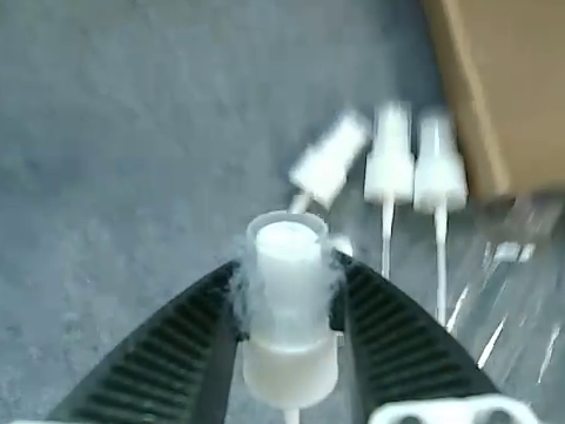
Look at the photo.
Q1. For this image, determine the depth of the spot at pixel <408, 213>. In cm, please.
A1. approximately 25.5 cm

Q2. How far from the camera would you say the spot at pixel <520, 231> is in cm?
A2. approximately 24.9 cm

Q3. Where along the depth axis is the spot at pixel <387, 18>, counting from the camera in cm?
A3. approximately 25.7 cm

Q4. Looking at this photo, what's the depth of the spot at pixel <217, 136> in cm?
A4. approximately 26.6 cm

